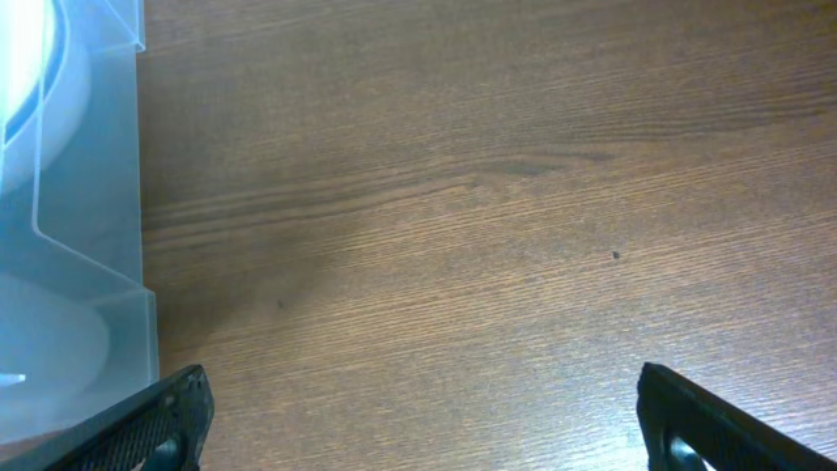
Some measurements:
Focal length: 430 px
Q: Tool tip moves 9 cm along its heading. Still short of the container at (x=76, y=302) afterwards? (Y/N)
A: Y
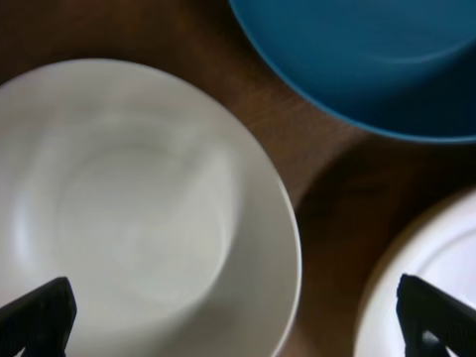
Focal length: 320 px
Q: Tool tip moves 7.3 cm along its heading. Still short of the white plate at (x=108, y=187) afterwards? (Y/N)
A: Y
